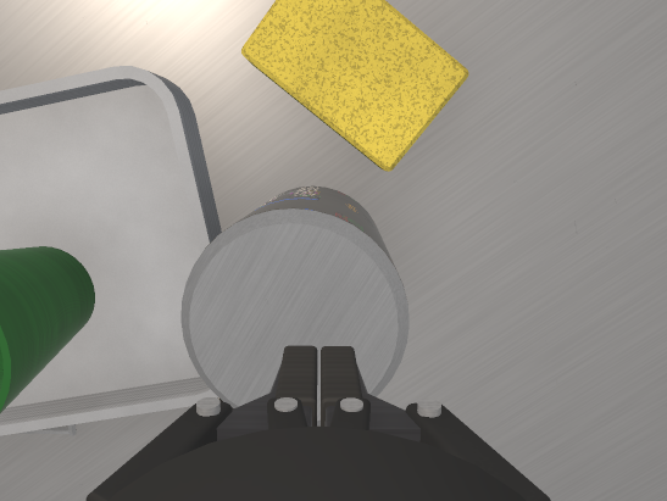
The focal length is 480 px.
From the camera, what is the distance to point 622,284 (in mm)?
261

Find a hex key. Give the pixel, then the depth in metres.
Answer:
(57, 430), 0.280 metres

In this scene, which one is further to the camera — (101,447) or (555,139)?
(101,447)

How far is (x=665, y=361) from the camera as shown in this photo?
10.58 inches

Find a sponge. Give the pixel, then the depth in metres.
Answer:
[354, 60], 0.217 metres

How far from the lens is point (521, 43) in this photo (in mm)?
237

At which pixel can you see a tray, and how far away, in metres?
[95,209], 0.254 metres

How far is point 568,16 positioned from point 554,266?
12.4cm

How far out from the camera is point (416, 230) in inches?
10.11

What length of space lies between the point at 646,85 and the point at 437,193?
0.113 meters

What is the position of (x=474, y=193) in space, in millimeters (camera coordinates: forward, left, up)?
(252, -73, 30)

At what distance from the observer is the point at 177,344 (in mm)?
269

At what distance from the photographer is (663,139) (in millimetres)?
245

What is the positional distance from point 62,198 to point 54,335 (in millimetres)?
79

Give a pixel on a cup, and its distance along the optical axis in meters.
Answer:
(22, 319), 0.192 meters

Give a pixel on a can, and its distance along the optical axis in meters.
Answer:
(294, 295), 0.151 meters

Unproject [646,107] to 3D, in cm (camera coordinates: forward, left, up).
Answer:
(24.3, -15.5, 7.1)

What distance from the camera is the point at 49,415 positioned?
25.8cm

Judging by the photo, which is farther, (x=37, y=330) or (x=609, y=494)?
(x=609, y=494)

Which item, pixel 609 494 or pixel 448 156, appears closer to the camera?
pixel 448 156

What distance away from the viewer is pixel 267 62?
0.218m
